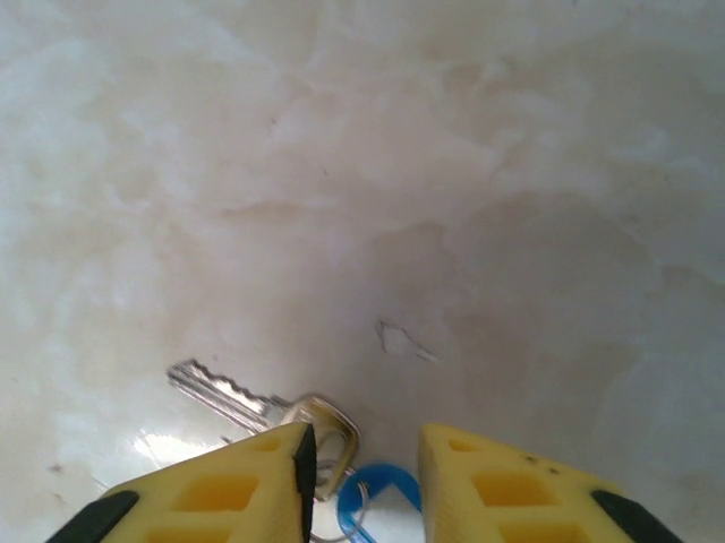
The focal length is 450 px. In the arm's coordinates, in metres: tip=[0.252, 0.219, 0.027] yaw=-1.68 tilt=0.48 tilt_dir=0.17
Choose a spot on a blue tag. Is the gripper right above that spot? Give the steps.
Blue tag: at (378, 475)
Where the gripper would land: (375, 417)
Error right in the image ≈ 0.001 m
Error up in the image ≈ -0.015 m
Image right, in the arm's axes = (cos(yaw), sin(yaw)) = (cos(-1.68), sin(-1.68)) = (-0.109, -0.994)
Image up, in the arm's axes = (-sin(yaw), cos(yaw)) = (0.994, -0.109)
Move = error right × image right + error up × image up = 0.001 × (-0.109, -0.994) + (-0.015) × (0.994, -0.109) = (-0.015, 0.001) m
New position = tip + move = (0.252, 0.219) + (-0.015, 0.001) = (0.237, 0.220) m
Distance to move = √((-0.015)² + 0.001²) = 0.015 m
Lined up (within 0.02 m)? 0.015 < 0.02, so yes
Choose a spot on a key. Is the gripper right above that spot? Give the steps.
Key: at (257, 413)
Where the gripper would land: (375, 417)
Error right in the image ≈ -0.030 m
Error up in the image ≈ 0.000 m
Image right, in the arm's axes = (cos(yaw), sin(yaw)) = (cos(-1.68), sin(-1.68)) = (-0.109, -0.994)
Image up, in the arm's axes = (-sin(yaw), cos(yaw)) = (0.994, -0.109)
Move = error right × image right + error up × image up = -0.030 × (-0.109, -0.994) + 0.000 × (0.994, -0.109) = (0.003, 0.030) m
New position = tip + move = (0.252, 0.219) + (0.003, 0.030) = (0.255, 0.249) m
Distance to move = √(0.003² + 0.030²) = 0.030 m
Lined up (within 0.02 m)? 0.030 ≥ 0.02, so no
